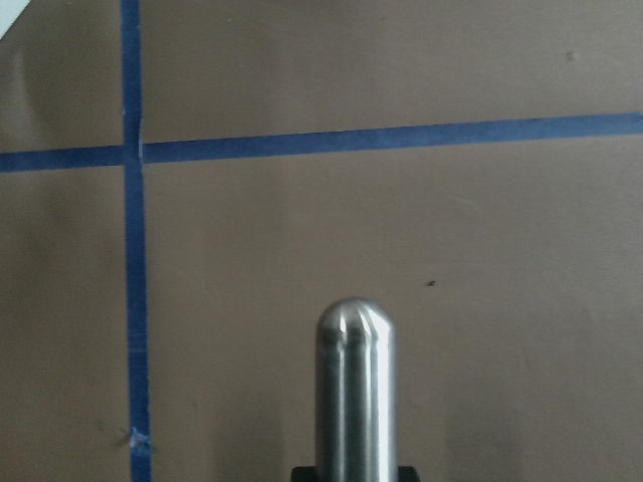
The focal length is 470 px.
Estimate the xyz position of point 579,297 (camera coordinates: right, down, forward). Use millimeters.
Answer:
(111, 23, 201)

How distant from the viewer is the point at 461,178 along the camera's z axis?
0.684 ft

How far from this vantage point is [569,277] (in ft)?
0.662

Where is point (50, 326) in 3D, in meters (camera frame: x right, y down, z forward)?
(-0.128, 0.039, 0.219)

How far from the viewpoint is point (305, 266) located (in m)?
0.211

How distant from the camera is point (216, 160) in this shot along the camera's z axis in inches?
8.60

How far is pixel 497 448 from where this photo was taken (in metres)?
0.199

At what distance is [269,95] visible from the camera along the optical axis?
0.717 ft

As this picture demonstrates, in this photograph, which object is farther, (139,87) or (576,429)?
(139,87)

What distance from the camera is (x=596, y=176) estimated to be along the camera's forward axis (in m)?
0.204

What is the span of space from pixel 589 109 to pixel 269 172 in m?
0.145

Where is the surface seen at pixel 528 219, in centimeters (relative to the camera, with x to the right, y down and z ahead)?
(9.1, -1.1, 20.5)

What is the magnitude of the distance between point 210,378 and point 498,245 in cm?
14.2

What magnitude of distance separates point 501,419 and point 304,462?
0.087m

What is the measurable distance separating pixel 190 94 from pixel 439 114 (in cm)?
11.7

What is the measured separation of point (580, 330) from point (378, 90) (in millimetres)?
138

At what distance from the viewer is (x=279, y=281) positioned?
8.35 inches

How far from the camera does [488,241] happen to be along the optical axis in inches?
8.10
